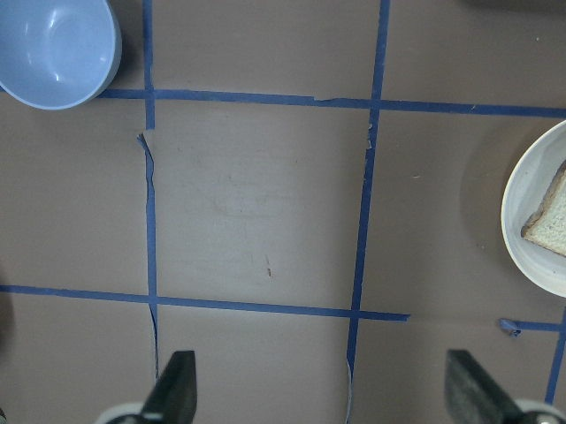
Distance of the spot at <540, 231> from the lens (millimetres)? The camera is 429 millimetres from the spot at <540, 231>.
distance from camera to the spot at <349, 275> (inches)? About 18.5 inches from the camera.
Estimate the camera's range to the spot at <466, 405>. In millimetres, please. The spot at <466, 405> sits about 128 millimetres away.
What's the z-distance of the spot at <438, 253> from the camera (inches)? 18.1 inches or so.
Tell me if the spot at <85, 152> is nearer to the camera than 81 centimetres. Yes
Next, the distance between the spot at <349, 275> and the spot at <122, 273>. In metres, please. Somewhere around 0.266 metres.
